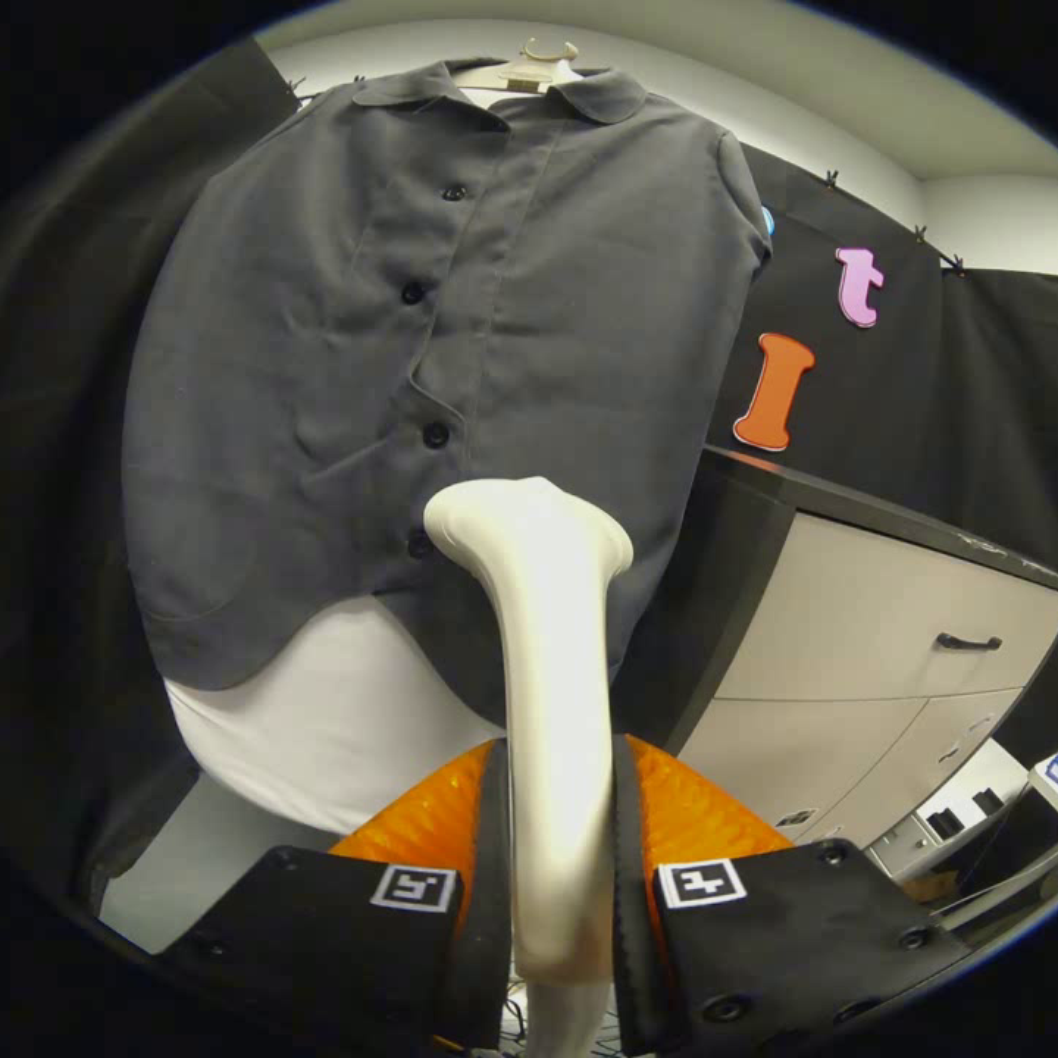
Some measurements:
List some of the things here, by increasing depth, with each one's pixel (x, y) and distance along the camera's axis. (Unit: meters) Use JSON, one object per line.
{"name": "dark gray shirt", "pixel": [407, 290], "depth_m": 0.260}
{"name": "white cloth", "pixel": [351, 713], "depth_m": 0.349}
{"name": "pink letter", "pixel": [858, 275], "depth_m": 0.940}
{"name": "orange letter", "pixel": [763, 426], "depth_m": 1.072}

